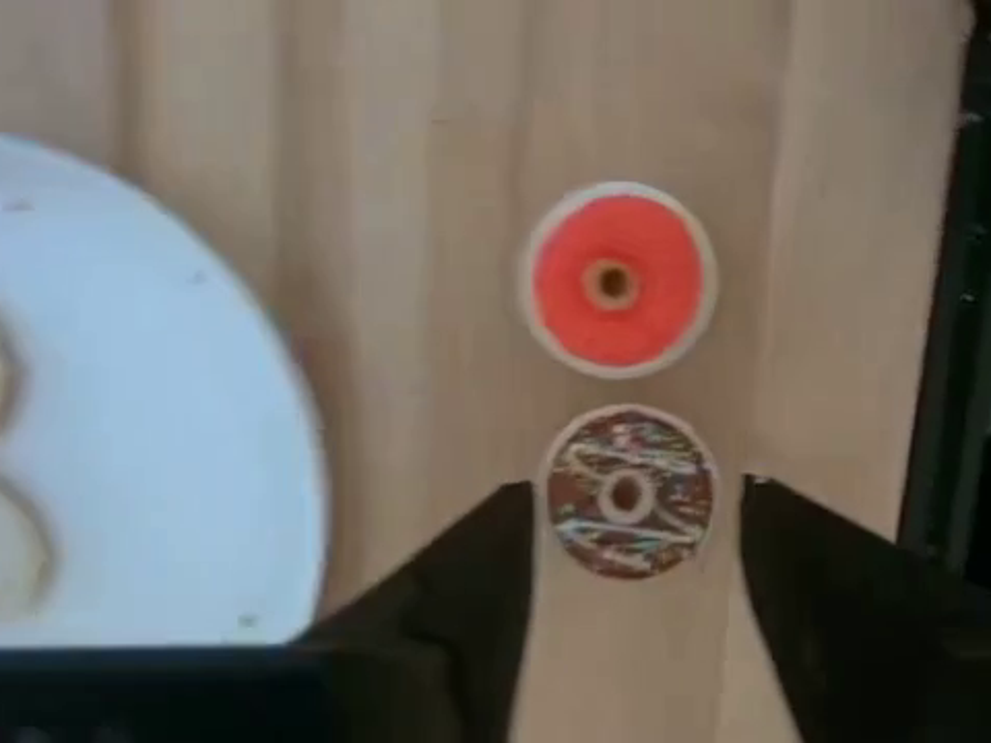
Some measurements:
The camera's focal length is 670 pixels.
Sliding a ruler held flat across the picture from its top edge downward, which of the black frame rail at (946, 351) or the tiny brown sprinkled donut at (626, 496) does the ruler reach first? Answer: the black frame rail
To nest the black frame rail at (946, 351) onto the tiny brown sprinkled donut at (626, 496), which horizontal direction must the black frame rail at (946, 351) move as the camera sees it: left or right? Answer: left
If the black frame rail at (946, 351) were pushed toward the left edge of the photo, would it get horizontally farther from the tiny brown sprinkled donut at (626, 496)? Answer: no
